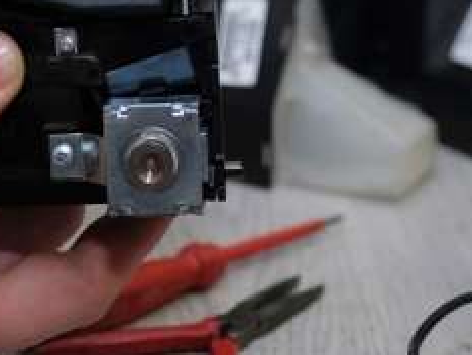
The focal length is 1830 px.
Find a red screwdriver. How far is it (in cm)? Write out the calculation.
Location: (192, 273)
Edges: (75, 333), (339, 216)
Size in the image = sqrt((339 - 75)^2 + (333 - 216)^2) = 289 px
Real size ≈ 10.8 cm
Depth = focal length * real size / size in the image = 1830 * 10.8 / 289 = 68.4 cm
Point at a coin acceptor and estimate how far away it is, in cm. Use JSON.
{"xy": [65, 7], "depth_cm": 59.2}
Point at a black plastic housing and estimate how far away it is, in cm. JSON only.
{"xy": [45, 11], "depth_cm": 59.4}
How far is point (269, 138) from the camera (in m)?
0.816
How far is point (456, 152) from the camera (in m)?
0.852
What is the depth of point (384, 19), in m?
0.913
